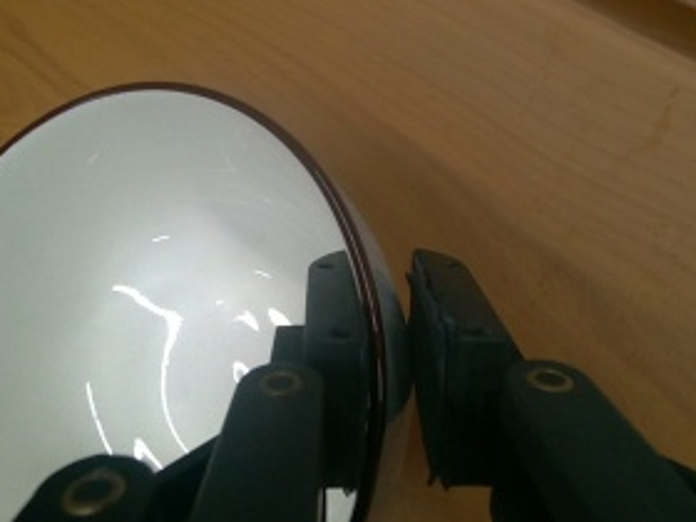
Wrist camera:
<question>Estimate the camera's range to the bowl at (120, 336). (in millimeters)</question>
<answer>127 millimeters</answer>
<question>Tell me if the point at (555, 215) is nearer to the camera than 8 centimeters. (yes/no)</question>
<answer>no</answer>
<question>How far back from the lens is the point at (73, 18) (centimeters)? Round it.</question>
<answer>19 centimeters</answer>
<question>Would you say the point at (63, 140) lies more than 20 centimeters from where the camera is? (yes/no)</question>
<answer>no</answer>
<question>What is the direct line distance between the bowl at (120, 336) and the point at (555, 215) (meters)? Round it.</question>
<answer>0.12 meters</answer>
